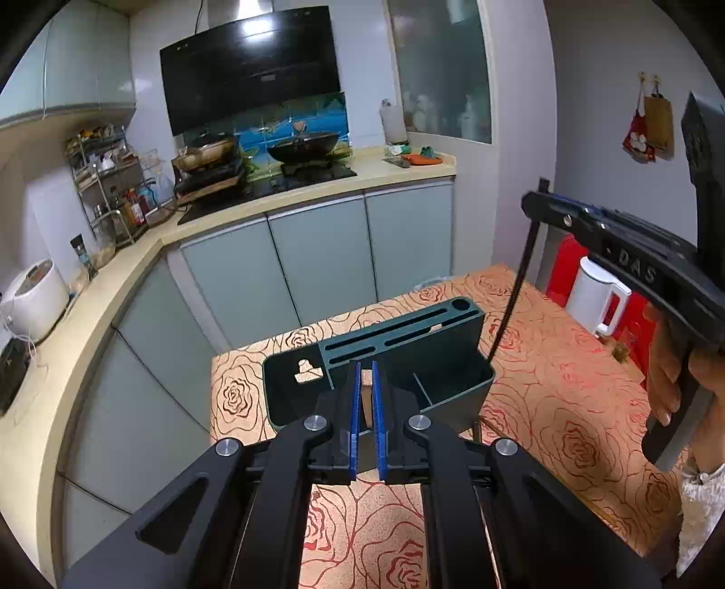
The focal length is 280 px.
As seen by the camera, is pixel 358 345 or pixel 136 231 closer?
pixel 358 345

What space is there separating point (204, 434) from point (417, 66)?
5.932ft

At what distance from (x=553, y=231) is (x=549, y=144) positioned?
1.532 meters

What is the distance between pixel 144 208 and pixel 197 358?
0.779 m

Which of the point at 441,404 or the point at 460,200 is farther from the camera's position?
the point at 460,200

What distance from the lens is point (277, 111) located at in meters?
1.139

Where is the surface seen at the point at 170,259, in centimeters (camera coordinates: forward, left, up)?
(90.0, 75.2, 16.0)

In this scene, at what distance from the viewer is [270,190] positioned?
3.310 ft

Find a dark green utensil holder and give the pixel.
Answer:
(389,362)

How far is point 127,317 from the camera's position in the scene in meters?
0.583

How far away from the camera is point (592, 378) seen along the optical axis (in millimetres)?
323

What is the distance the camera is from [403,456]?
0.066 m

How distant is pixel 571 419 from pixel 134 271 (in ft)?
3.571

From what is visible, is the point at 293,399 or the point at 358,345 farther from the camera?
the point at 293,399

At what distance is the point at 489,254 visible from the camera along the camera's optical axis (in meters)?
0.975

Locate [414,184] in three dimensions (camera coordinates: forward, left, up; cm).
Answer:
(101.4, -20.7, 45.3)

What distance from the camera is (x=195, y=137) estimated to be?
1070mm

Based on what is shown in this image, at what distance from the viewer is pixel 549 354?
38.2cm
